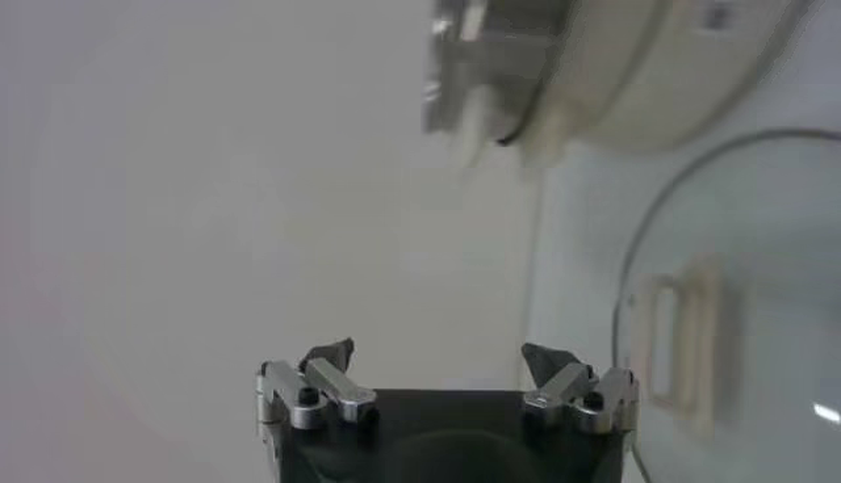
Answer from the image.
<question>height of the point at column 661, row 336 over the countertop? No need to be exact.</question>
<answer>roughly 0 cm</answer>
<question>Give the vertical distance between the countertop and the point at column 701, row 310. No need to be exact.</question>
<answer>roughly 2 cm</answer>
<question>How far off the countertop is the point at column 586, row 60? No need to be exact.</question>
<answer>roughly 12 cm</answer>
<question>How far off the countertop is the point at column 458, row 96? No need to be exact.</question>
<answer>roughly 20 cm</answer>
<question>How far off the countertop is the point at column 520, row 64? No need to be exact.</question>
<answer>roughly 17 cm</answer>
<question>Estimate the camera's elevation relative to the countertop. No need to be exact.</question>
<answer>roughly 25 cm</answer>
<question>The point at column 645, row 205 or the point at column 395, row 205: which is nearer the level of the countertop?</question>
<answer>the point at column 645, row 205</answer>
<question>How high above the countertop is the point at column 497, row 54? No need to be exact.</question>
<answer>roughly 18 cm</answer>
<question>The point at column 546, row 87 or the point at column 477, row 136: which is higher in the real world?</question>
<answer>the point at column 477, row 136</answer>
